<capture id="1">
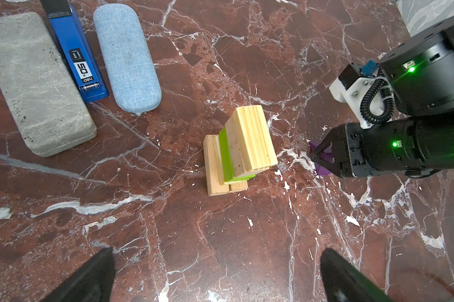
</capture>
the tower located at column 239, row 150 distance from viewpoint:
0.207 m
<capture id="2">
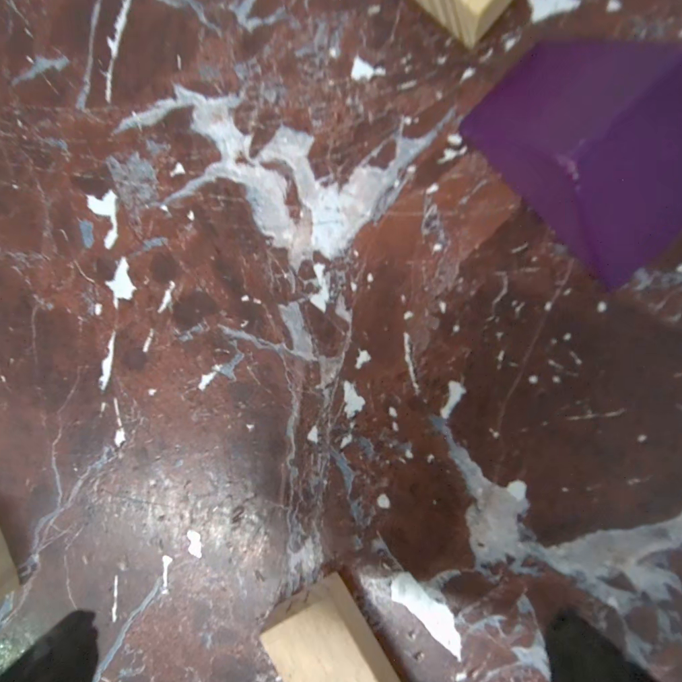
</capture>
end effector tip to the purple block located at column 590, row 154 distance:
0.108 m
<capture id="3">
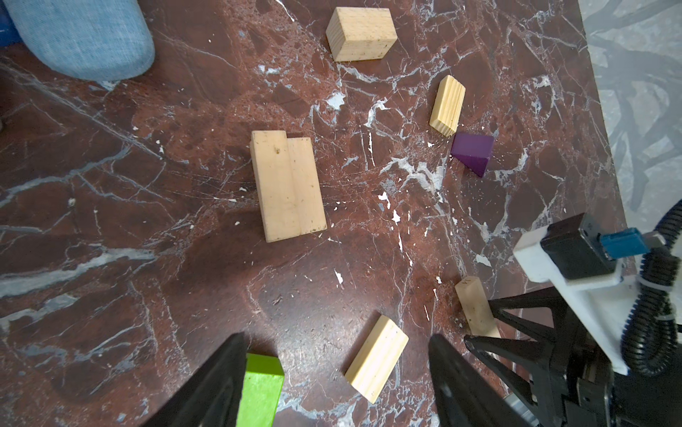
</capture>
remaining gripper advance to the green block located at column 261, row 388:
0.032 m
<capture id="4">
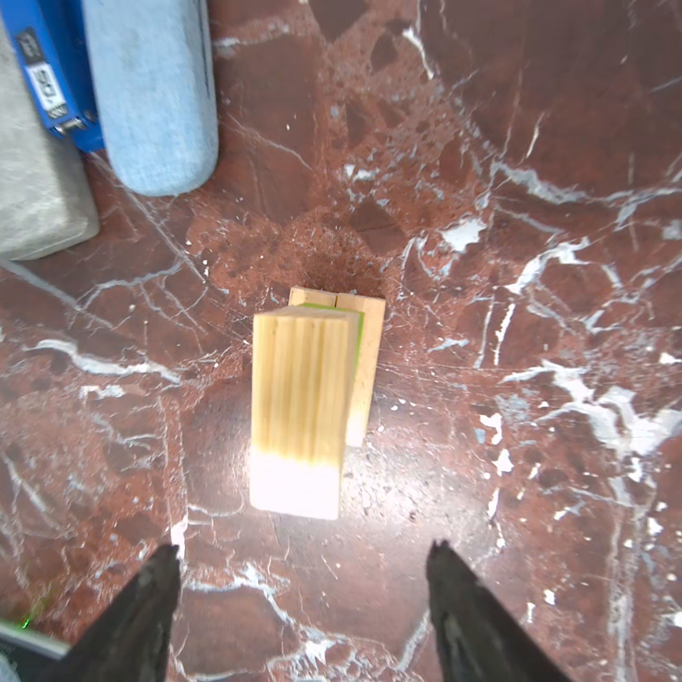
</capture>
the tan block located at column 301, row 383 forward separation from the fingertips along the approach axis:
0.039 m
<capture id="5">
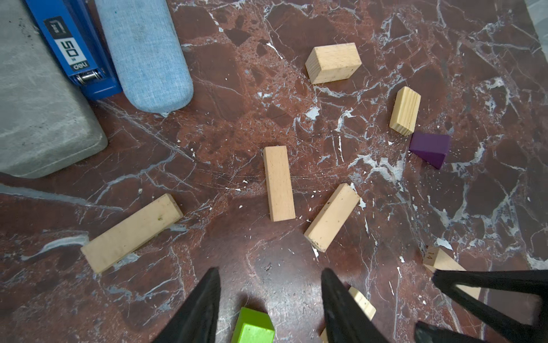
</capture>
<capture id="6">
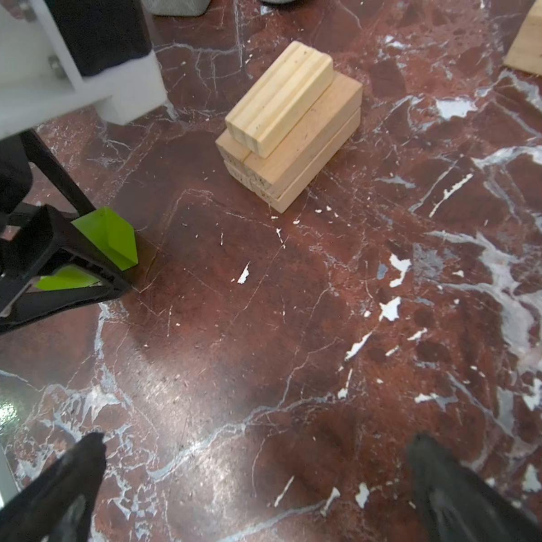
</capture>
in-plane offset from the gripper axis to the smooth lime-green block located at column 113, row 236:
left by 0.085 m, up by 0.020 m
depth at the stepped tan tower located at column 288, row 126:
0.169 m
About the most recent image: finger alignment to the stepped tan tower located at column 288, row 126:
right by 0.022 m, up by 0.079 m
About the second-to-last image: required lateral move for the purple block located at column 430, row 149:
right
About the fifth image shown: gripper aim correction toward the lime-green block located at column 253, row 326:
left by 0.016 m, down by 0.098 m
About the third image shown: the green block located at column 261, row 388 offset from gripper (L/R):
left by 0.050 m
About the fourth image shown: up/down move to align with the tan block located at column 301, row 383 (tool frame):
up by 0.024 m
